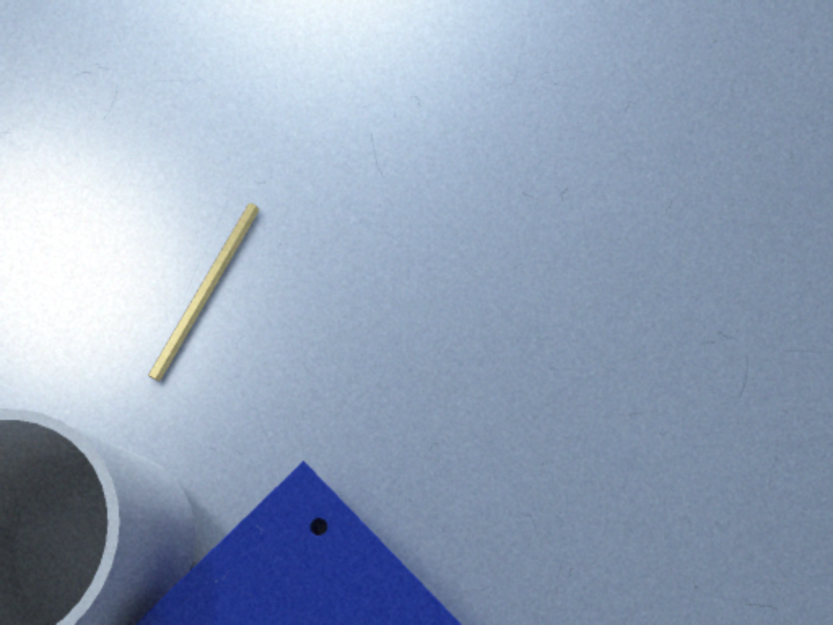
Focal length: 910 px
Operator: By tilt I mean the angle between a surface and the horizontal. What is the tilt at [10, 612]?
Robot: 90 degrees
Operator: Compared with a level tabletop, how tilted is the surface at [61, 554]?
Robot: 0 degrees
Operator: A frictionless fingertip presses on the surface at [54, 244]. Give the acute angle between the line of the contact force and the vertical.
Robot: 0 degrees
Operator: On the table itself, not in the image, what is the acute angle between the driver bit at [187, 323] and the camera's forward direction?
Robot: 25 degrees
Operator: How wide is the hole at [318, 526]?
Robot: 5mm
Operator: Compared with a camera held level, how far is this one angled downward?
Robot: 74 degrees
